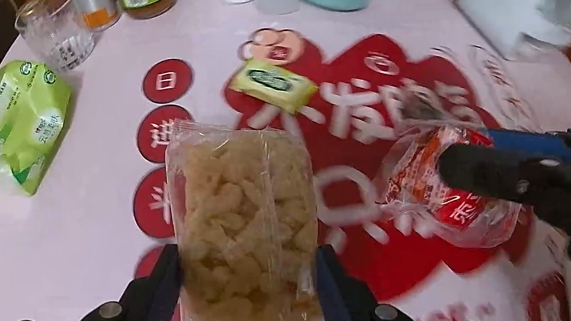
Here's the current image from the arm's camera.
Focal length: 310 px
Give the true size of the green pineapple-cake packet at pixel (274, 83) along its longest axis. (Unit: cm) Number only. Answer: 7.3
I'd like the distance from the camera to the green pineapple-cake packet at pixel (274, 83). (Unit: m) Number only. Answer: 0.274
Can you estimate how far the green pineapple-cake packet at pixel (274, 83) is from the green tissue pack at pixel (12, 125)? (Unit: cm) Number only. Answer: 26.1
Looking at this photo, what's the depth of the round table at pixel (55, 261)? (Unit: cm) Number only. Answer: 22.2
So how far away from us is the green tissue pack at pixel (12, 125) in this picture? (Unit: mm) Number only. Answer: 240
